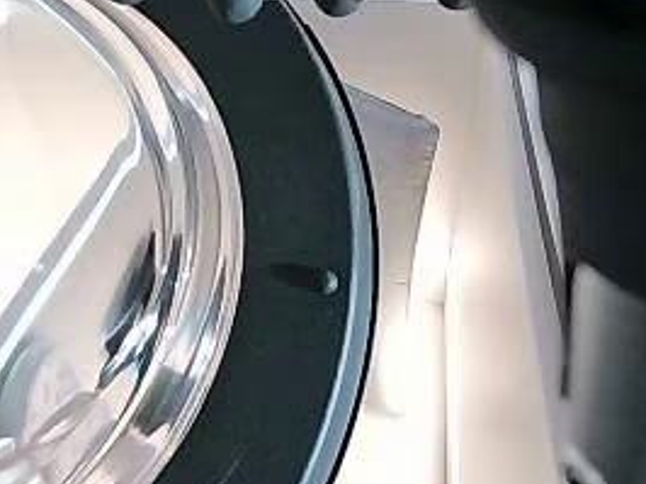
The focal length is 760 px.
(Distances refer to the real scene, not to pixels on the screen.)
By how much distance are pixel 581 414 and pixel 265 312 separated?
0.23 m

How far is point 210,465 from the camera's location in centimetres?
28.1

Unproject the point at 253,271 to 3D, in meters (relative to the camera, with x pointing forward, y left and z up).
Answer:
(0.306, 0.029, -0.012)

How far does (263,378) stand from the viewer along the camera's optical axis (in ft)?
0.96

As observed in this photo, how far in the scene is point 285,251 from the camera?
310 millimetres

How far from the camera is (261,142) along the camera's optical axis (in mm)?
327

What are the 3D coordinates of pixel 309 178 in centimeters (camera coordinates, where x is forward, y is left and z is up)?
(32.2, 0.6, 2.7)

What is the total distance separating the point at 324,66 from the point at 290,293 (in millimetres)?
109

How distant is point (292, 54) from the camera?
0.34 metres

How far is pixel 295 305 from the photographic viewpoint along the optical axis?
302 millimetres

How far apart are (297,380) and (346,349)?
0.02 meters

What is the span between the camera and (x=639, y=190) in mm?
63

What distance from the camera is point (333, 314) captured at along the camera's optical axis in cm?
30.1

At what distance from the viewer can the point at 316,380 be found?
293mm

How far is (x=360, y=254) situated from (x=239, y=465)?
0.10 metres

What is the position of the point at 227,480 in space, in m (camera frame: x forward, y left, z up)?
(0.280, 0.036, -0.087)

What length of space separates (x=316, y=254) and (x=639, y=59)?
0.26 meters
